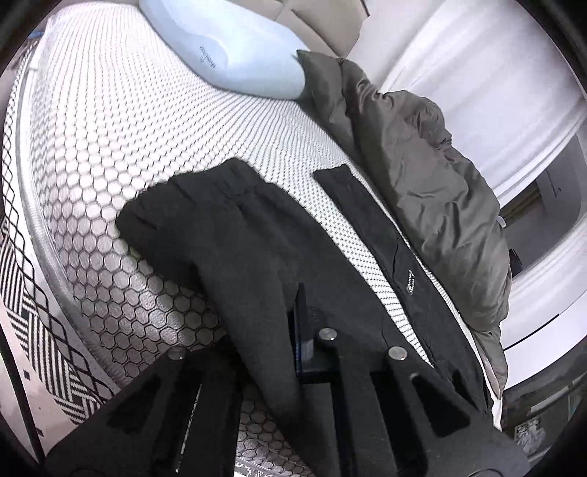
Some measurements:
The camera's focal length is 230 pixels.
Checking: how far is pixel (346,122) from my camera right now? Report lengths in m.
0.566 m
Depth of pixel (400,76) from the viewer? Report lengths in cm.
129.9 cm
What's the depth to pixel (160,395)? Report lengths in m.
0.046 m
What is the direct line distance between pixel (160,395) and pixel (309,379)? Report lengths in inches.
2.0 in
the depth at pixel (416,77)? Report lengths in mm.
1225 mm
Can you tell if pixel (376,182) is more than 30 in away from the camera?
No
